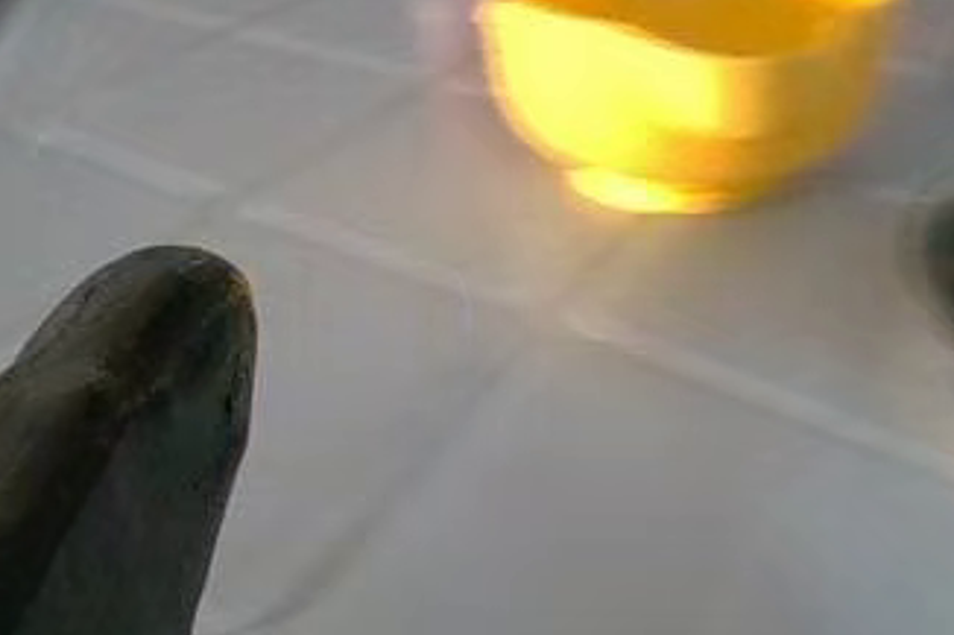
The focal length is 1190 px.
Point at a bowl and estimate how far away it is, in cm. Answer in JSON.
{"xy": [686, 62], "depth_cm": 26.2}
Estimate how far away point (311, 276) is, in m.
0.295
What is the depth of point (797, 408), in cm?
24.5
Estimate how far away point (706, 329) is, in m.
0.273
